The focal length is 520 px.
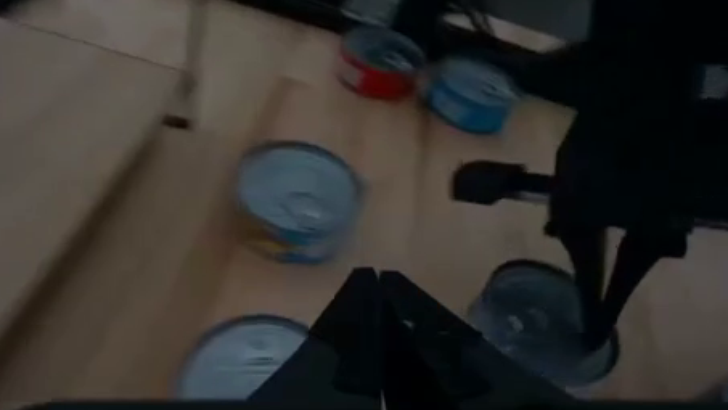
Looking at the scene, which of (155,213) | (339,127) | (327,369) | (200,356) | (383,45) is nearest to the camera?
(327,369)

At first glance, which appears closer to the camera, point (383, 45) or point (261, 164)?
point (261, 164)

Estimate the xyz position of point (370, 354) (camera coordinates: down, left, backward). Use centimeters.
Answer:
(2.0, -0.1, -6.9)

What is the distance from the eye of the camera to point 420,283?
352 millimetres

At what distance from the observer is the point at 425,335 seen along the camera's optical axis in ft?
0.25

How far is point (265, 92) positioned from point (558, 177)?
27.4 cm

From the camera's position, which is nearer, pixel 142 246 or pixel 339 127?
pixel 142 246

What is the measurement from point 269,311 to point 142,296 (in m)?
0.07

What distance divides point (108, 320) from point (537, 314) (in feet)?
0.81

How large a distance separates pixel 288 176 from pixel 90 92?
14.0 centimetres

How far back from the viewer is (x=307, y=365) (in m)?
0.07

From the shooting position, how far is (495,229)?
412mm

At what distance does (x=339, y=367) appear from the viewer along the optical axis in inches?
2.55

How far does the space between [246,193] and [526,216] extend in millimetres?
235

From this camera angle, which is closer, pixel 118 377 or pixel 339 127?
pixel 118 377

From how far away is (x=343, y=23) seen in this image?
1.858ft

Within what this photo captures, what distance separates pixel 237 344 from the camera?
0.25m

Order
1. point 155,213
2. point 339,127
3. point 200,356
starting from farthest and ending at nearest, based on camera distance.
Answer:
point 339,127 → point 155,213 → point 200,356

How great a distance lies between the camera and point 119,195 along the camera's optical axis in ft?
1.10

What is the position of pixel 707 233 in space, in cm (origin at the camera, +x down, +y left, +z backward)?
(2.7, -31.4, -48.8)

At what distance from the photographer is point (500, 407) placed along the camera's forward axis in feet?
0.18

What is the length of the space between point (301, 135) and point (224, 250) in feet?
0.46

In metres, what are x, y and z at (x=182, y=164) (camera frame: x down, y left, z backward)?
(-0.029, 0.132, -0.371)
